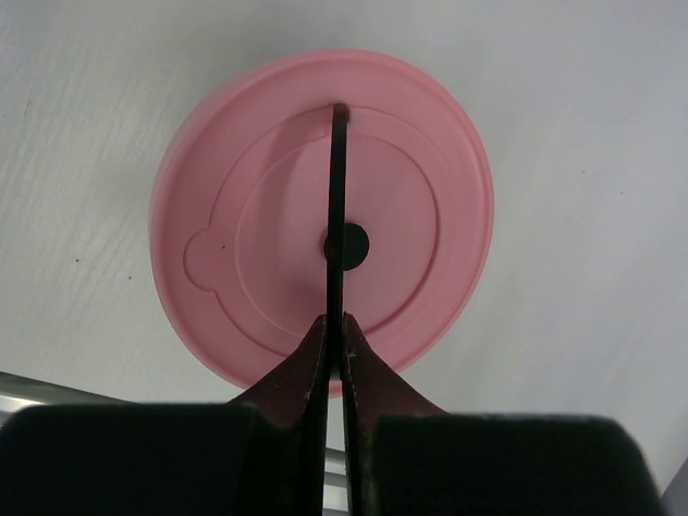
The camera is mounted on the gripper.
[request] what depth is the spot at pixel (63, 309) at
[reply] approximately 0.214 metres
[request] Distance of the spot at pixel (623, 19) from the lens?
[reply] approximately 0.268 metres
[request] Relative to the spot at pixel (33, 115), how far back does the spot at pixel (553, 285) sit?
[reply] approximately 0.129 metres
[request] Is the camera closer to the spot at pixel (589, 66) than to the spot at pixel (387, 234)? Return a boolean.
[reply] false
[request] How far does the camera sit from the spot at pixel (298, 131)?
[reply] approximately 0.140 metres
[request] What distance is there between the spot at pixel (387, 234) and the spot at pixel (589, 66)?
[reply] approximately 0.210 metres
